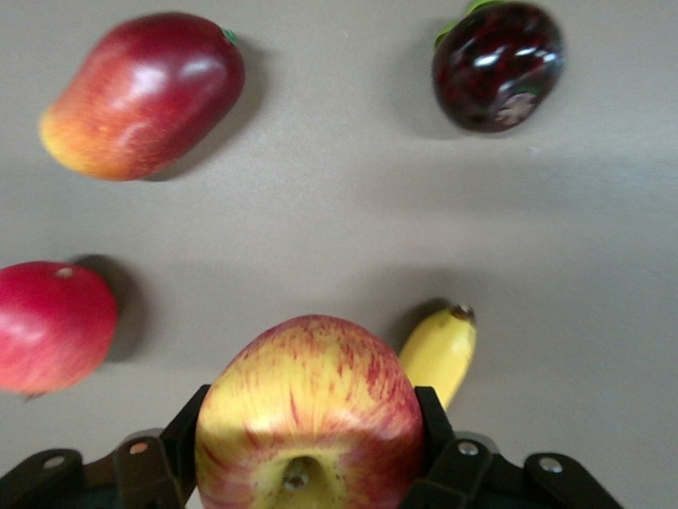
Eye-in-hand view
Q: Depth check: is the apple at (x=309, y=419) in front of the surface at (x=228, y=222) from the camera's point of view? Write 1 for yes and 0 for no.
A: 1
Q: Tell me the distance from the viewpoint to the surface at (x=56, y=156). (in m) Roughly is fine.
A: 0.23
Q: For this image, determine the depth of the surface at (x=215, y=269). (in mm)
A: 272
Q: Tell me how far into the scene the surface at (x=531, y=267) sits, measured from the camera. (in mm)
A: 250
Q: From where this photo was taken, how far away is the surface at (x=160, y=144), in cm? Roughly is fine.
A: 22
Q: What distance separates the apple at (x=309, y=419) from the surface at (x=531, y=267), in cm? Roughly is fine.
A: 19
